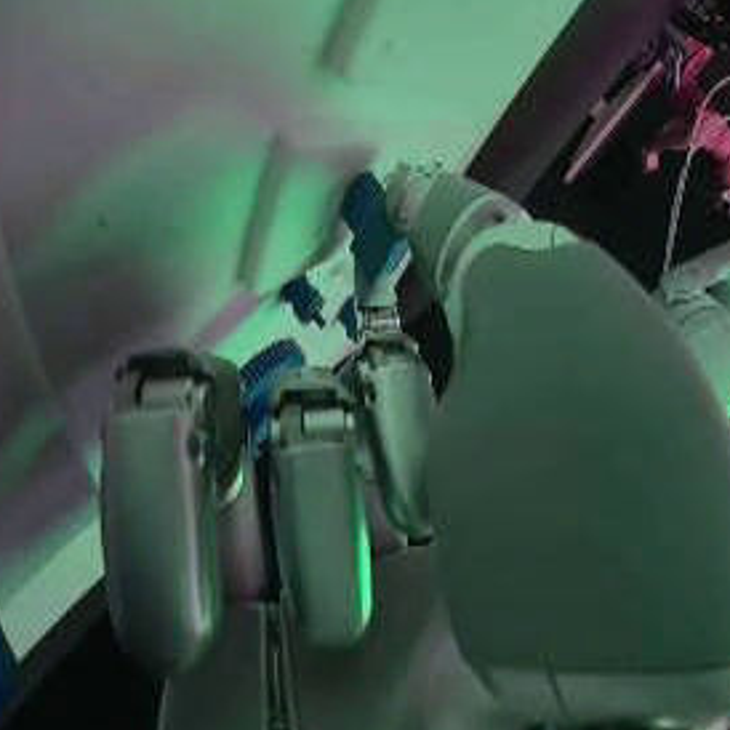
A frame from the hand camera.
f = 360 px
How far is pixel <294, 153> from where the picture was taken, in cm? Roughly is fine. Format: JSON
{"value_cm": 9}
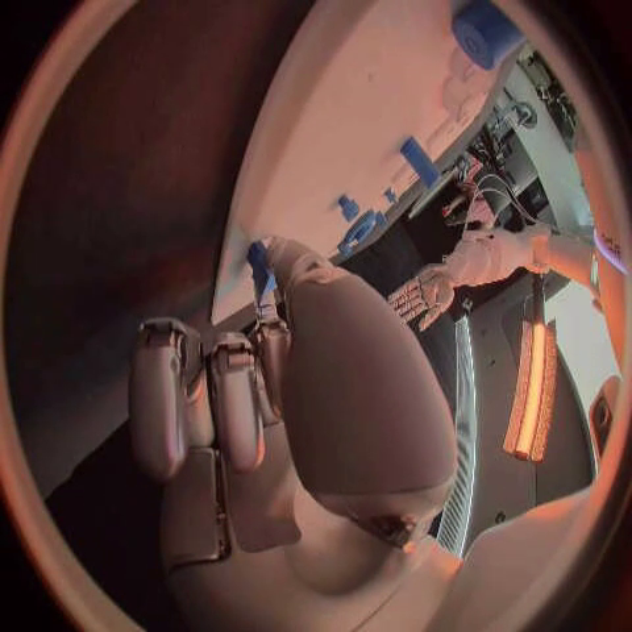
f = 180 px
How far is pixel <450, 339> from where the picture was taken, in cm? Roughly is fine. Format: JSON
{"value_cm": 195}
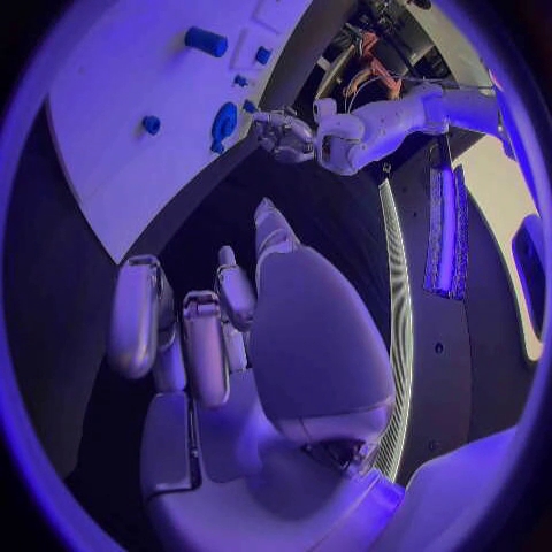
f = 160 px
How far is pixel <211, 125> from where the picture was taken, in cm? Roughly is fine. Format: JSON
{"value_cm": 20}
